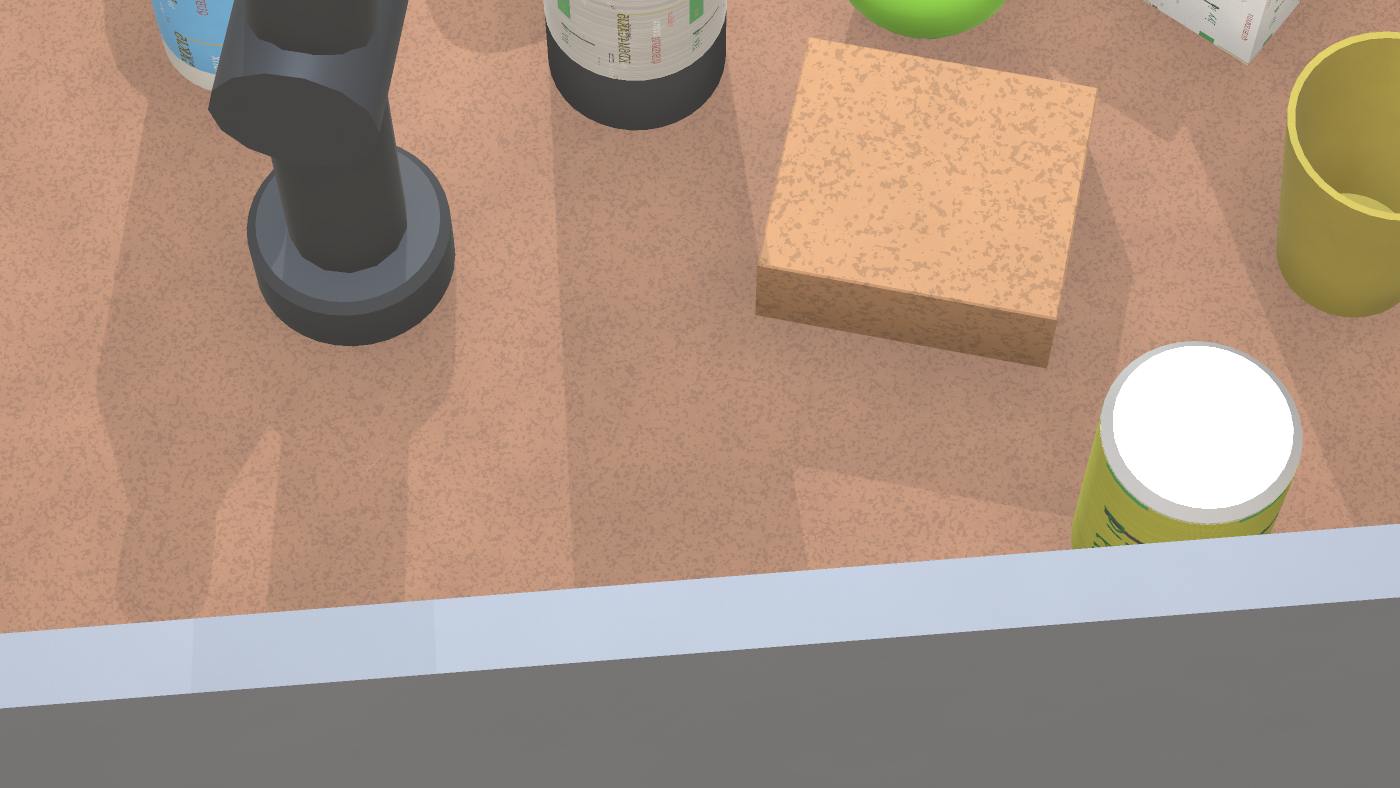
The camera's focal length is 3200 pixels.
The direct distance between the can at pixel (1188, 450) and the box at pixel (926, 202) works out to 0.18 meters.
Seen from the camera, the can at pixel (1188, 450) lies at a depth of 1.16 meters.
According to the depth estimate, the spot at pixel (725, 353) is 1.30 meters from the camera.
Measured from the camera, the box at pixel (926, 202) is 1.28 meters away.
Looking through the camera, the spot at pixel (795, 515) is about 1.27 meters away.
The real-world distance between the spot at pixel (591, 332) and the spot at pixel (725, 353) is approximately 0.06 meters.
